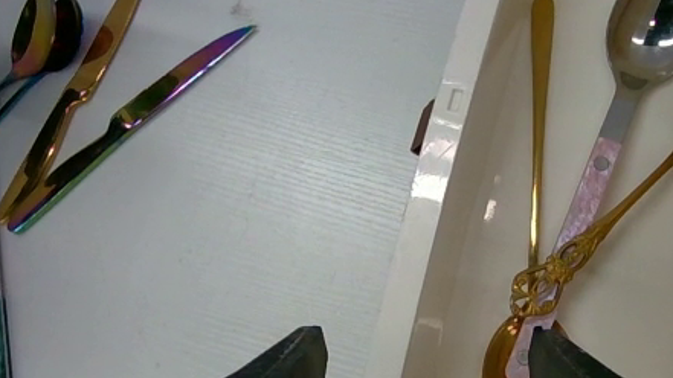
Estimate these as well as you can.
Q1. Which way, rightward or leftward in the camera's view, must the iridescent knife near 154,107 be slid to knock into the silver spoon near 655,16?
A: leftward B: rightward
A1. B: rightward

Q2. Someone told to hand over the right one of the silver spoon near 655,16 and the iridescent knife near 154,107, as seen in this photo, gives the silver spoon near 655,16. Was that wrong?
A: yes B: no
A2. B: no

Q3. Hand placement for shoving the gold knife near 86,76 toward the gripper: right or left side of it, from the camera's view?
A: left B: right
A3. A: left

